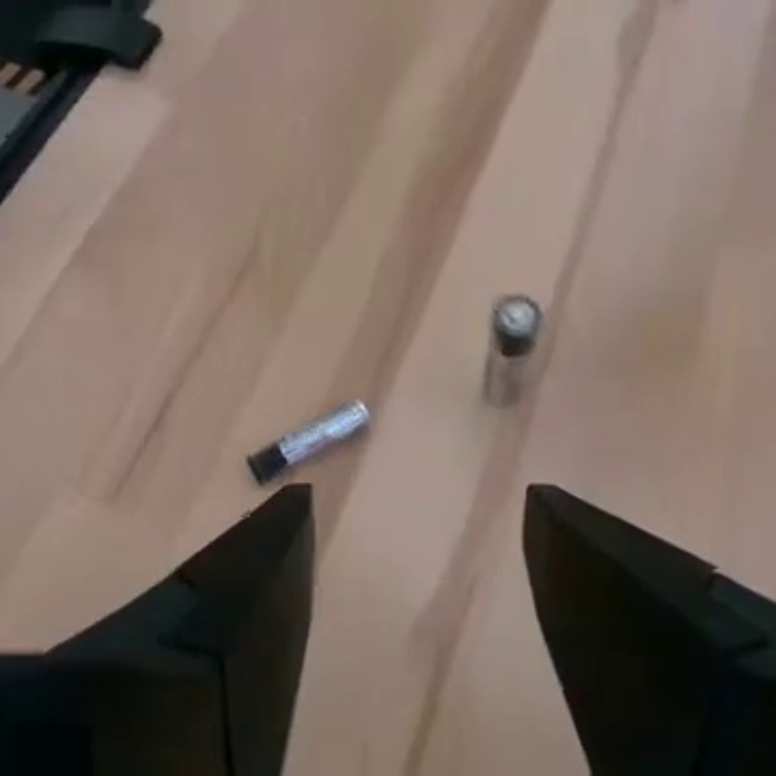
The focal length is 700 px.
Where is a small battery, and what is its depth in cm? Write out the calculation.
Location: (345, 421)
Endpoints: (253, 471), (367, 409)
Size in pixels = sqrt((367 - 253)^2 + (471 - 409)^2) = 130 px
Physical size: about 4.2 cm
Distance = focal length * physical size / size in pixels = 700 * 4.2 / 130 = 22.6 cm
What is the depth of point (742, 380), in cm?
23.6
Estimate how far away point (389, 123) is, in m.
0.297
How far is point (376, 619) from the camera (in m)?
0.210
